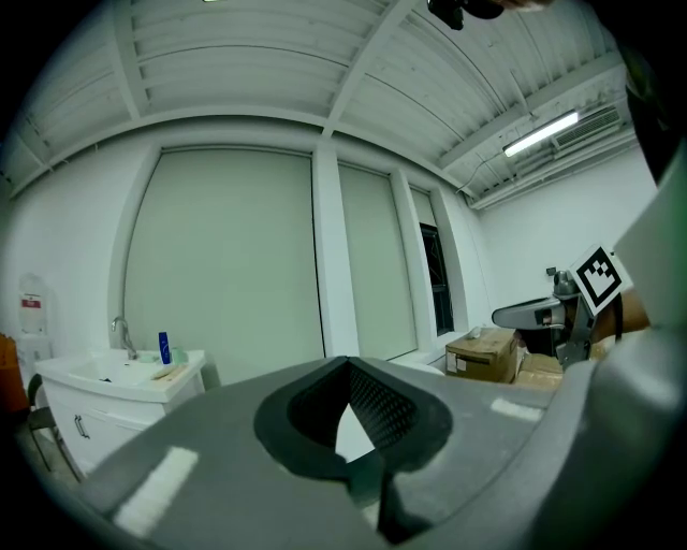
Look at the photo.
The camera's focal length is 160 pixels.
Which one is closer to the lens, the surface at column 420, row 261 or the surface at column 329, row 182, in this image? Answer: The surface at column 329, row 182.
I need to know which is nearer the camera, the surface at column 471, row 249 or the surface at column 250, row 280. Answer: The surface at column 250, row 280.
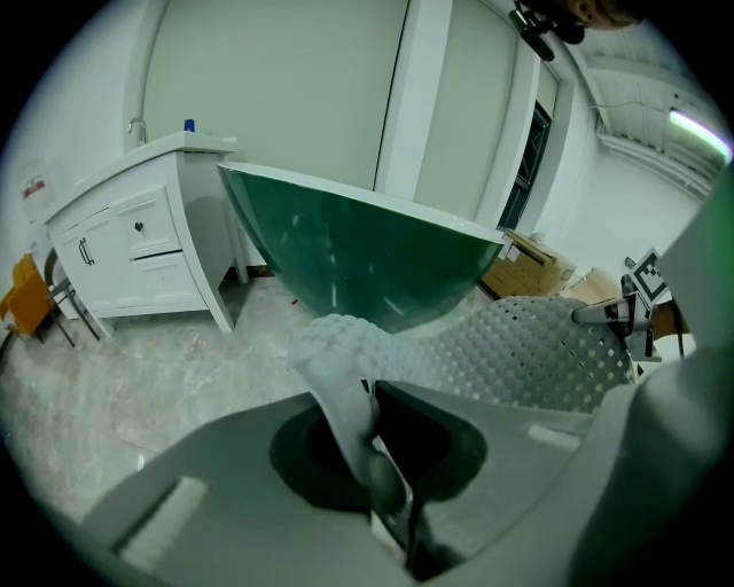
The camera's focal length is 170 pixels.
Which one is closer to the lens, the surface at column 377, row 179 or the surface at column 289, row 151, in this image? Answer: The surface at column 289, row 151.
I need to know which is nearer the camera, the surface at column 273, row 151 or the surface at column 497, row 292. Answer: The surface at column 273, row 151.
